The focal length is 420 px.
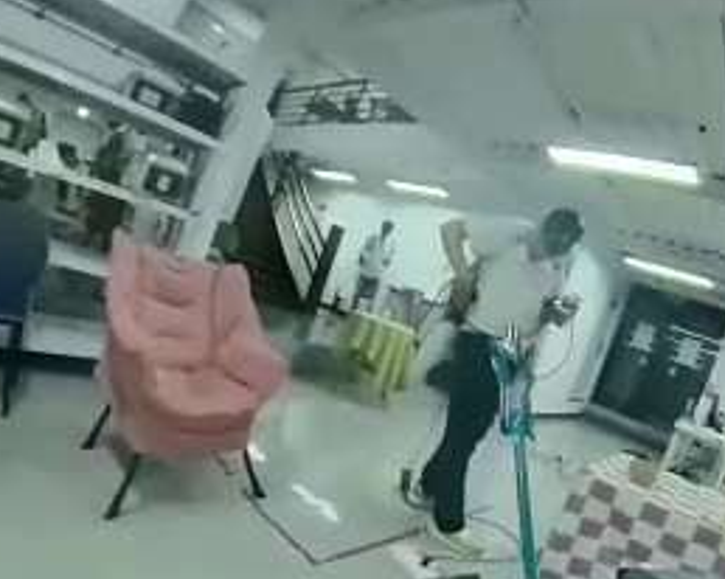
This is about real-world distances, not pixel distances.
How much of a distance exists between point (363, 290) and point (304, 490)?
11.259ft

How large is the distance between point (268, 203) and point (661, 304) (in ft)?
16.898

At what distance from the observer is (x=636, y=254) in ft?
14.467

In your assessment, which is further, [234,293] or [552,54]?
[552,54]

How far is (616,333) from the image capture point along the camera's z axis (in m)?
4.370

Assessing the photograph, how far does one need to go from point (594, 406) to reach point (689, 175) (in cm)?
307.5

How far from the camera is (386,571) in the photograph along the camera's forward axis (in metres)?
1.395

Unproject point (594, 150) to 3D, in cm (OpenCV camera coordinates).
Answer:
(161.2, -111.3, 283.4)

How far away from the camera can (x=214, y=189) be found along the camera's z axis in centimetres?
307.9

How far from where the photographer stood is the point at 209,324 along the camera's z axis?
78.39 inches

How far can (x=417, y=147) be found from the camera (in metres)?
4.972

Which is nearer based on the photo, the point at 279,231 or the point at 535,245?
the point at 535,245

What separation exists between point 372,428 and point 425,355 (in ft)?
3.768

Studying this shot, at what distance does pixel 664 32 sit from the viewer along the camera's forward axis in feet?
6.165

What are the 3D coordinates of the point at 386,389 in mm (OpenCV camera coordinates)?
(174, 829, 3606)

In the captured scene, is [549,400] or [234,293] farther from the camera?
[549,400]

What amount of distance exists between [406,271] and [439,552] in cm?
360.7

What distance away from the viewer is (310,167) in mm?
6218

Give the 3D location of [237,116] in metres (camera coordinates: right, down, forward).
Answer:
(-0.858, -1.128, 2.978)

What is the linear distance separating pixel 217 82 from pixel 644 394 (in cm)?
491.4

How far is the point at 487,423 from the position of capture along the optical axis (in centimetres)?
180.2

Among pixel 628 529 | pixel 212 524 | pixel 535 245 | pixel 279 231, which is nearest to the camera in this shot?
pixel 628 529

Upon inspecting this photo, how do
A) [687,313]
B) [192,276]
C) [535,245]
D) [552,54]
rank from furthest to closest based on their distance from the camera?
[687,313]
[552,54]
[192,276]
[535,245]
